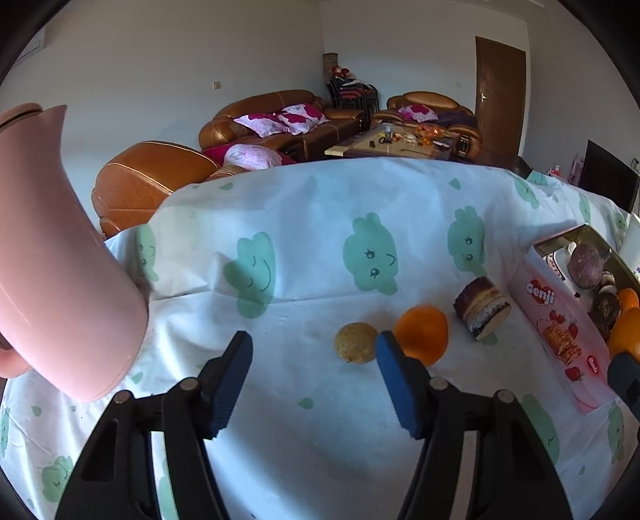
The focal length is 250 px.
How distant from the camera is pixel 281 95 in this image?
2427 millimetres

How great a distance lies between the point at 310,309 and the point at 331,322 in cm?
1.9

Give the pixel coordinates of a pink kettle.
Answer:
(60,280)

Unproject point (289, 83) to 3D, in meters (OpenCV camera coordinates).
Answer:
(-0.334, -2.696, 2.688)

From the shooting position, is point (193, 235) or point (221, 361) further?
point (193, 235)

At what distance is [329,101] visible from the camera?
11.258 ft

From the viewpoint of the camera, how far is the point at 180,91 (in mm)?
1579

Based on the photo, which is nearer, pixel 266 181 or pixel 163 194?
pixel 266 181

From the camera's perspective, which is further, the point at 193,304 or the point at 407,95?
the point at 407,95

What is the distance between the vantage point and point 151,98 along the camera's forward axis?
1.369 meters

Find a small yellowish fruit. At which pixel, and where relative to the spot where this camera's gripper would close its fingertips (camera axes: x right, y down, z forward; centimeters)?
(355, 342), offset (2.4, 0.3, 0.0)

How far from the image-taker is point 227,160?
3.494 feet

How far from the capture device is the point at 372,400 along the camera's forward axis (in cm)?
12.3

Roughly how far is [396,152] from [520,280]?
1.506 m

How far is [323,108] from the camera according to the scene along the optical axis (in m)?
2.919

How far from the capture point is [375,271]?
19.0cm

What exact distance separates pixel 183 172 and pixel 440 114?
341.8cm

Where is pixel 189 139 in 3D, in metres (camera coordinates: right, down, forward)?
(-1.210, -1.307, 1.907)

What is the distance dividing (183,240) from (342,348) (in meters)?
0.154
